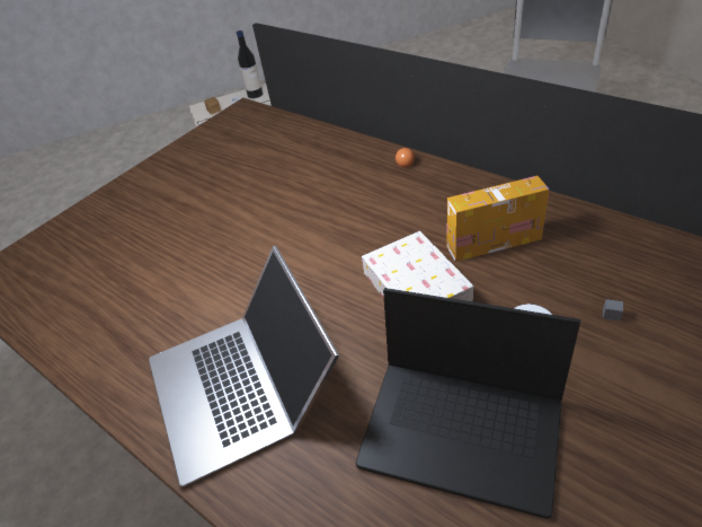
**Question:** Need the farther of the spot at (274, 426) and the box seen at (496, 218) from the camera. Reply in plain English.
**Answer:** The box seen at (496, 218) is the farther one.

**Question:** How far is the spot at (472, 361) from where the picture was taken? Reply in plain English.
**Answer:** I'd estimate 107.3 cm.

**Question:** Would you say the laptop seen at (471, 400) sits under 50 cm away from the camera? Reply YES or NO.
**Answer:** NO

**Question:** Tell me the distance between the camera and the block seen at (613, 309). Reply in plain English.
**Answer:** Around 117.3 cm.

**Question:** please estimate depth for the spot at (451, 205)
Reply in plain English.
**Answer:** Somewhere near 129.1 cm.

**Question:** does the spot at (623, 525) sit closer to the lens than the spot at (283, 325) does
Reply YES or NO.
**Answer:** YES

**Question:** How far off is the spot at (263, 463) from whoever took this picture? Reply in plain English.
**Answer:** Its depth is about 105.2 cm.

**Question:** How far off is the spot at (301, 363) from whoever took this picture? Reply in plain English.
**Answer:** It's about 107.5 cm away.

